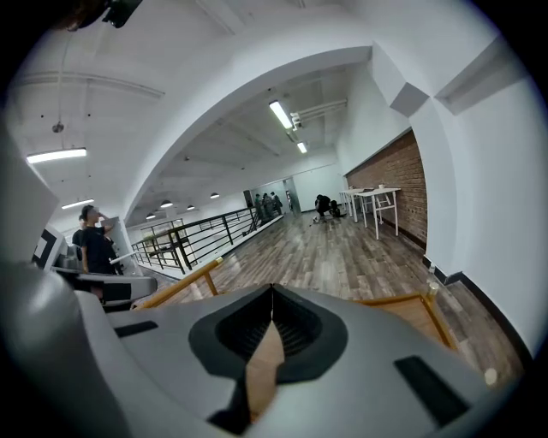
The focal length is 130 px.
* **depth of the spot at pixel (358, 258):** 148cm.
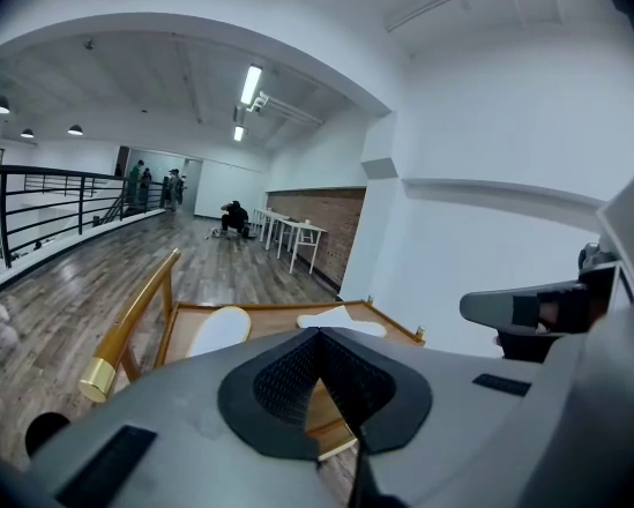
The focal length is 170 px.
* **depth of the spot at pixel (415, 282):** 145cm.
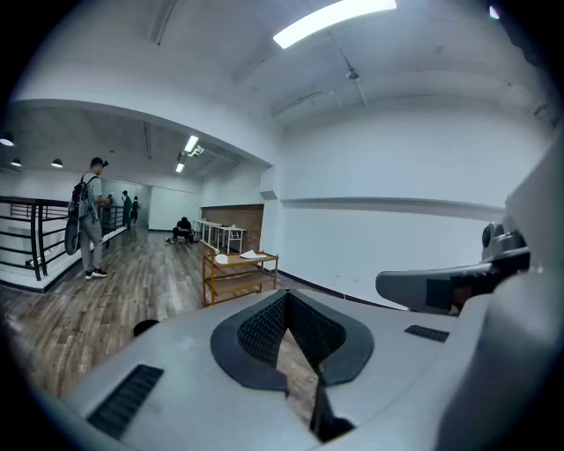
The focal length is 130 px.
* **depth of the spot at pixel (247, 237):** 343cm.
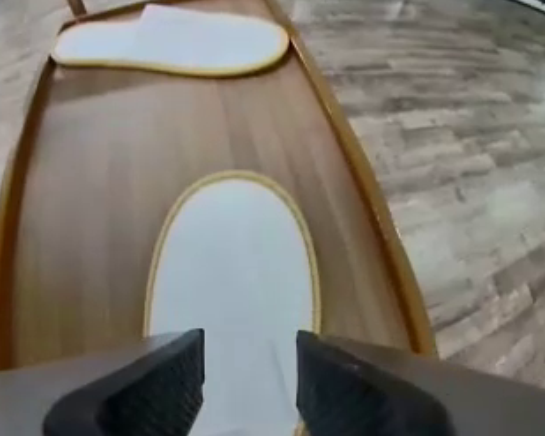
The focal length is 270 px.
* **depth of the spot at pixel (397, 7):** 158cm.
